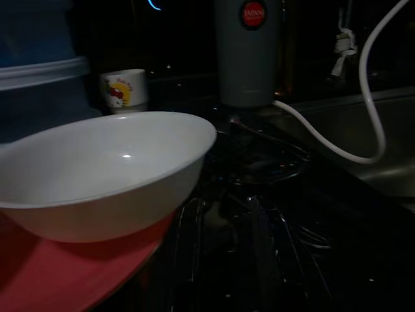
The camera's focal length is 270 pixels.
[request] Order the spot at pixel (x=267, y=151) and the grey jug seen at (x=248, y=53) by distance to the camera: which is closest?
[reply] the spot at pixel (x=267, y=151)
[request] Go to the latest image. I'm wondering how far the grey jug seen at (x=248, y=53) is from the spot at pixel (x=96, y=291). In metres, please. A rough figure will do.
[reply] 0.44 m
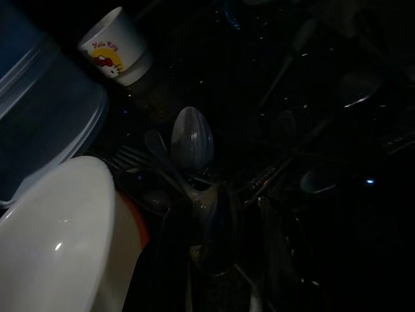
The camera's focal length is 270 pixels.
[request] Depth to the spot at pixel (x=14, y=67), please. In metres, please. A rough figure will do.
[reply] 0.29 m
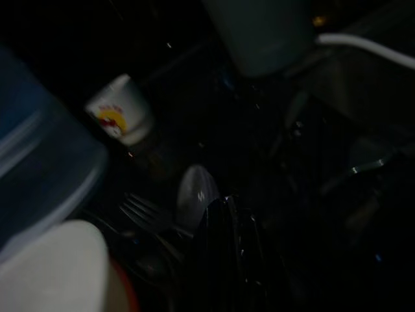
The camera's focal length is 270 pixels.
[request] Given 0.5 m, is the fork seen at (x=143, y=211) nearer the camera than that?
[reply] yes
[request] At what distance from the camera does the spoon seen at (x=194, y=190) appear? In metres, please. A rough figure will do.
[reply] 0.22 m
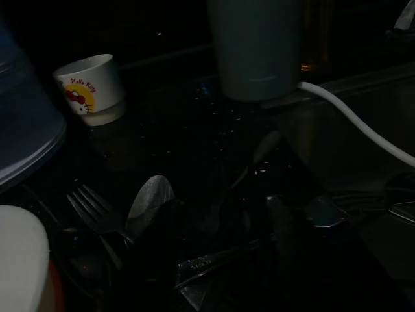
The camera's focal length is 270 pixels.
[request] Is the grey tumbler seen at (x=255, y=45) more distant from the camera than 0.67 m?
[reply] no
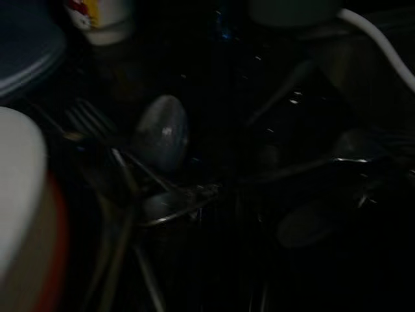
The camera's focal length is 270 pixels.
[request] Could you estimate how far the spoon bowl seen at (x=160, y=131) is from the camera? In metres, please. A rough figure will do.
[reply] 0.14 m
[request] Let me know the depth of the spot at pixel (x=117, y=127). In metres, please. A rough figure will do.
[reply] 0.21 m
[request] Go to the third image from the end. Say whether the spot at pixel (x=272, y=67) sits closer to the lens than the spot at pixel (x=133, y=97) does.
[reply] yes
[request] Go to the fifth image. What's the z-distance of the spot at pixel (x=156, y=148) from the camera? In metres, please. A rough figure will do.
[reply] 0.14 m
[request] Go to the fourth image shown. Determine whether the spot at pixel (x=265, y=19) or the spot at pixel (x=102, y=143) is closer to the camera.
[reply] the spot at pixel (x=265, y=19)
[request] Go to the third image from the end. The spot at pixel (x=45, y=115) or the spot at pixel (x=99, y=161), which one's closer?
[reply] the spot at pixel (x=45, y=115)
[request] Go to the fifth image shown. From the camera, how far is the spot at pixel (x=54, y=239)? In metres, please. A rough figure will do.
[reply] 0.13 m
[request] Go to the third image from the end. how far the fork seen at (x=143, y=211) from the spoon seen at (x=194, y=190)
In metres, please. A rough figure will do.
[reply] 0.06 m
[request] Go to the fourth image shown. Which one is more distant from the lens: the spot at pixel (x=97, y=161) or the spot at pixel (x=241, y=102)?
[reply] the spot at pixel (x=241, y=102)
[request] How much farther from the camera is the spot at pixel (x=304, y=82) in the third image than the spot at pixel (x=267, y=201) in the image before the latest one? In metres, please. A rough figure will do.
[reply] 0.24 m
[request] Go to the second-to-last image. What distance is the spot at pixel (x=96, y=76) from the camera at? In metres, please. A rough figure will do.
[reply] 0.35 m
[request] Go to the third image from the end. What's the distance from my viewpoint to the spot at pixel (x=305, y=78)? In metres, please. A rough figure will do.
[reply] 0.35 m
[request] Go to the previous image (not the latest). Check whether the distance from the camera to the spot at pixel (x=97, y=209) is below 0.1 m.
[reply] no
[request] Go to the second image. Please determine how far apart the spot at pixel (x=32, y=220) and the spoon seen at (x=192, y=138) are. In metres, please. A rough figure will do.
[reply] 0.13 m
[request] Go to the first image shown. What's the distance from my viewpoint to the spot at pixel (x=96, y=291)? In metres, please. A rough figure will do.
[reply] 0.13 m
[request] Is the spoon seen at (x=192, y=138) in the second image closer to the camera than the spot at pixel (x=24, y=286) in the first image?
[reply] no
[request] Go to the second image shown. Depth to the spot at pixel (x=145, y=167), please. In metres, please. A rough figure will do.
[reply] 0.21 m
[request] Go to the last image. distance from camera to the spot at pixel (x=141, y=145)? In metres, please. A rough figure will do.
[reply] 0.14 m
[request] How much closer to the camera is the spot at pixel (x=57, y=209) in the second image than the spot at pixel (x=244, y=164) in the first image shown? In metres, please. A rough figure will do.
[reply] 0.09 m
